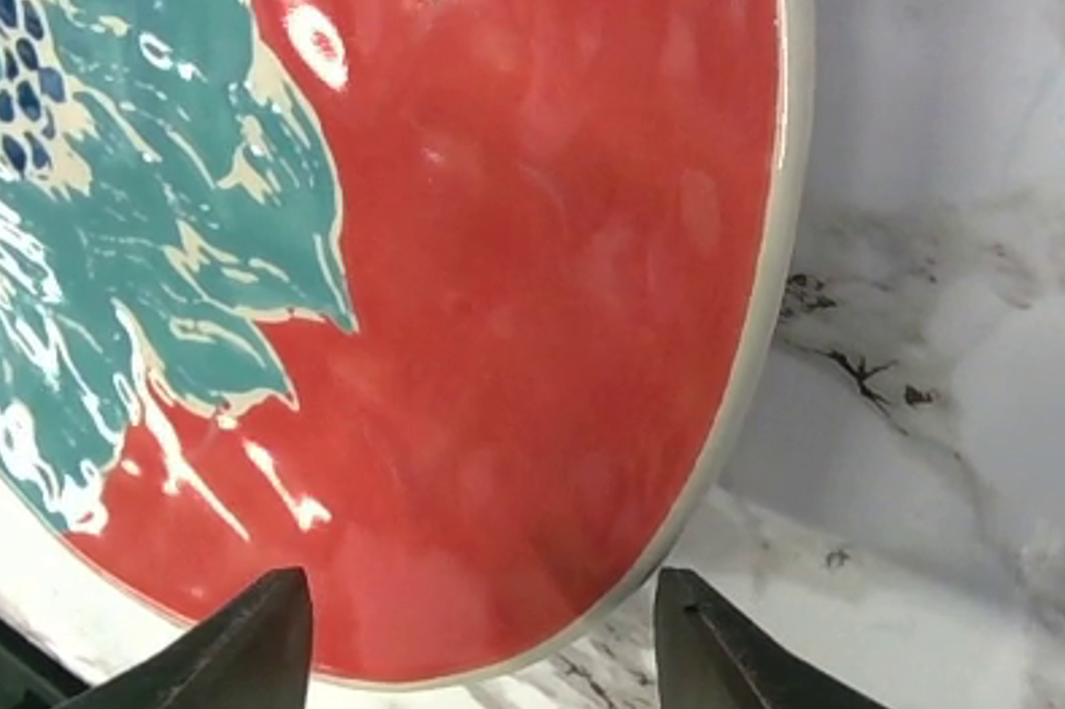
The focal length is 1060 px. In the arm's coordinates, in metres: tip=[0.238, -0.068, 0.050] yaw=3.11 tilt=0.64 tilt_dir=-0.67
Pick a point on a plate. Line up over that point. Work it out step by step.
Plate: pixel (308, 171)
Where the gripper would land: (541, 533)
Offset right in the picture: about -0.049 m
Offset up in the picture: about 0.047 m
Picture right, in the arm's axes = (cos(yaw), sin(yaw)) = (cos(3.11), sin(3.11)) = (-1.000, 0.032)
Picture up, in the arm's axes = (-sin(yaw), cos(yaw)) = (-0.032, -1.000)
Move = offset right * picture right + offset up * picture up = -0.049 * (-1.000, 0.032) + 0.047 * (-0.032, -1.000) = (0.047, -0.049) m
Goal = tip + move = (0.238, -0.068) + (0.047, -0.049) = (0.285, -0.117) m
Length of the move = sqrt(0.047^2 + (-0.049)^2) = 0.068 m
Lined up already (within 0.02 m)? 0.068 >= 0.02, so no
